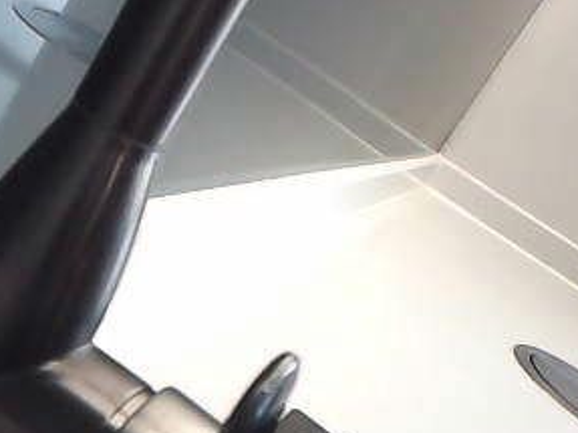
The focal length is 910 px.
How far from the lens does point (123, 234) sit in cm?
21.3

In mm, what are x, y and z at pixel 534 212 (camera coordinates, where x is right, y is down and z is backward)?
(359, -6, -1332)

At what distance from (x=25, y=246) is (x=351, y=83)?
0.567 meters

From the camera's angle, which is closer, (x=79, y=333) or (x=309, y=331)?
(x=79, y=333)

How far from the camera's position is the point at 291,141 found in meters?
0.700

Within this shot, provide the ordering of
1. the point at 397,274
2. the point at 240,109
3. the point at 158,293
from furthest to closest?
1. the point at 397,274
2. the point at 240,109
3. the point at 158,293

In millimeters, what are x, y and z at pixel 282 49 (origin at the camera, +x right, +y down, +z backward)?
(-4, -106, -579)

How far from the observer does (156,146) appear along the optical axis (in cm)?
20.9

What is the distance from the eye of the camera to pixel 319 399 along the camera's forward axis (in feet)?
1.665

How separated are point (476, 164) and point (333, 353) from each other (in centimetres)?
82.8

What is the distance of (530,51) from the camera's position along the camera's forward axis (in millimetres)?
1321

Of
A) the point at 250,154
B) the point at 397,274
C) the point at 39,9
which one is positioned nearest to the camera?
the point at 39,9

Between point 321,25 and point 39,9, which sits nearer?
point 39,9

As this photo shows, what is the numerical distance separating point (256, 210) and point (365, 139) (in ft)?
0.969

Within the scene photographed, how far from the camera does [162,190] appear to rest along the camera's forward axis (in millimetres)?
513

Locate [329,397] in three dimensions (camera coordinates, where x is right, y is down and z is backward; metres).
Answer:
(0.023, 0.103, -0.517)

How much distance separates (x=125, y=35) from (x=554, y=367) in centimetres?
74.9

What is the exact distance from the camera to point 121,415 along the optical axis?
21.0 centimetres

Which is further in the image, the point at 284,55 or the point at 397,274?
the point at 397,274

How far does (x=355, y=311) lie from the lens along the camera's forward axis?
0.681 meters

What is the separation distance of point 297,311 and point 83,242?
412 millimetres

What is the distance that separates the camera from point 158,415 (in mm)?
213

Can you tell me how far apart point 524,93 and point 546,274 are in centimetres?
26.4
